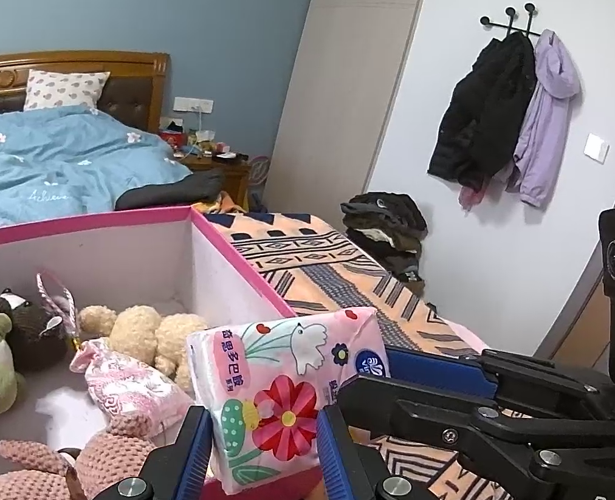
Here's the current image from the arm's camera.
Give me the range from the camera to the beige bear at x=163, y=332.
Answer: 0.269 m
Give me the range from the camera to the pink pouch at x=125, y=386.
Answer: 0.207 m
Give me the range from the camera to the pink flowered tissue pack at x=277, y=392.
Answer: 0.112 m
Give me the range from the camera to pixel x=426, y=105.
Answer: 1.622 m
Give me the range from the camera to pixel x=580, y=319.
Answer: 1.132 m
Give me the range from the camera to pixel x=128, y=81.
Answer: 1.677 m
